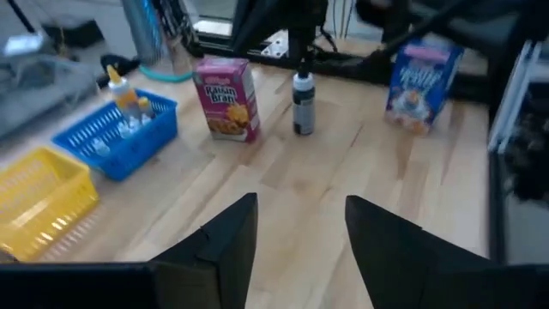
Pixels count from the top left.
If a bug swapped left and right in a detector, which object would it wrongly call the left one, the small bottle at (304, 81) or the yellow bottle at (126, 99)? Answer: the small bottle
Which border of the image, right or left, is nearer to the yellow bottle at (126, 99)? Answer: left
